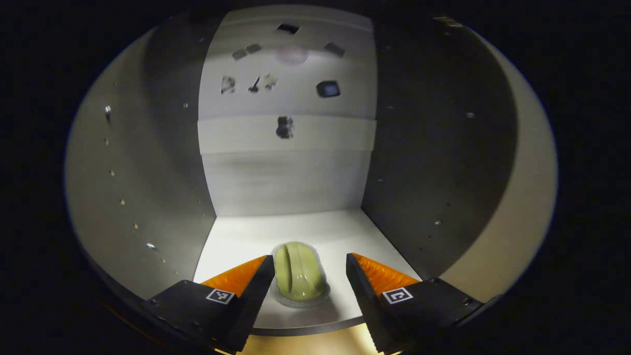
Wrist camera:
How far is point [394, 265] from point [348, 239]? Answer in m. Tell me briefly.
Just about 0.108 m.

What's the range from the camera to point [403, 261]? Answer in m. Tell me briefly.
Estimated at 0.225 m.

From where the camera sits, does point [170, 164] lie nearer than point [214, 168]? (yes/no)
Yes

